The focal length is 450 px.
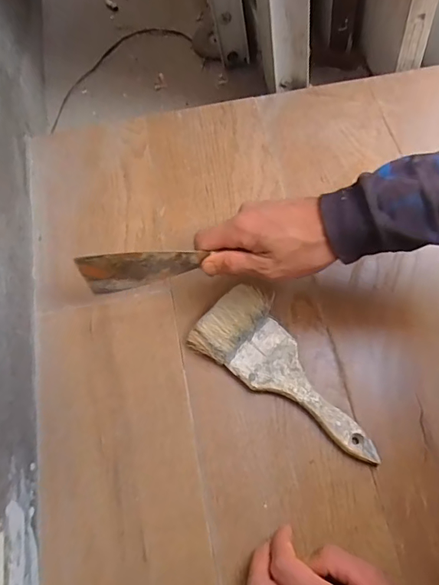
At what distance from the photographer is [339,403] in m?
0.43

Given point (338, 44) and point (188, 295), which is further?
point (338, 44)

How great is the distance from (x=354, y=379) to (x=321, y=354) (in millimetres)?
38

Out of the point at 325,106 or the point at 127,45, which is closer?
the point at 325,106

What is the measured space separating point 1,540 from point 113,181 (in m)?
0.38

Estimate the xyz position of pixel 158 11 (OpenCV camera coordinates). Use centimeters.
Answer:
(-11.1, -50.9, 77.2)

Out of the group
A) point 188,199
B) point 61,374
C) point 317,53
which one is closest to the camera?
point 61,374

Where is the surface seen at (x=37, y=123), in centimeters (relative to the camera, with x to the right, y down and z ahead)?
(-27.0, -25.0, 63.6)

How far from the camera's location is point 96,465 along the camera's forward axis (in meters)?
0.42

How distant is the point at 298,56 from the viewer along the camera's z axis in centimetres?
54.9

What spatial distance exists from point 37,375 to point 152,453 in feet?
0.46

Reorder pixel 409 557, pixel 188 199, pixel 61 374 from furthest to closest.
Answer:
pixel 188 199
pixel 61 374
pixel 409 557

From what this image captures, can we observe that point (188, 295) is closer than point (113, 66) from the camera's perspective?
Yes

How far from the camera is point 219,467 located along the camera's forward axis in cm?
41.7

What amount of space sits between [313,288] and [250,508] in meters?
0.22

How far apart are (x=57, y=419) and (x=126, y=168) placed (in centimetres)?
30.3

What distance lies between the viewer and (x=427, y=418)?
430 millimetres

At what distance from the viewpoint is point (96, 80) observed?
724 millimetres

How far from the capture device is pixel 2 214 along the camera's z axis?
1.431 ft

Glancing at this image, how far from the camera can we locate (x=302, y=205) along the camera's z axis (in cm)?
37.2

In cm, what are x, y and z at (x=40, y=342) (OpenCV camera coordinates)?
(-18.7, 5.2, 46.4)

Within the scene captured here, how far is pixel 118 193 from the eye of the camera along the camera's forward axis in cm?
53.2

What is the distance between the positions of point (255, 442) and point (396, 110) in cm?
44.2
